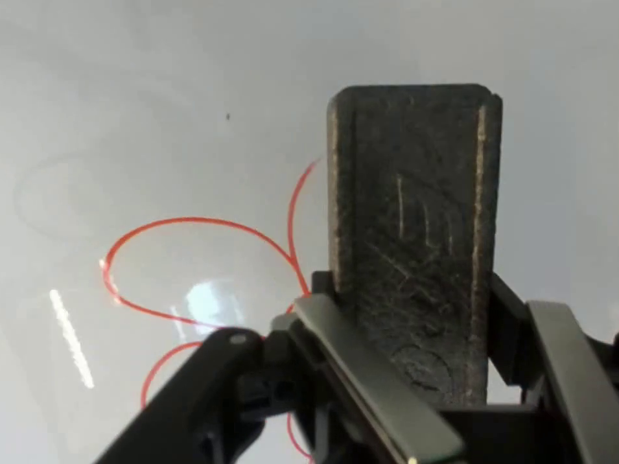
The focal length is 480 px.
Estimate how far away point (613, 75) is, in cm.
32.1
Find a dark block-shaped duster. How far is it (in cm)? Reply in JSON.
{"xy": [414, 192], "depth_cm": 13.9}
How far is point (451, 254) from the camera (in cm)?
14.3
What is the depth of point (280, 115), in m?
0.25
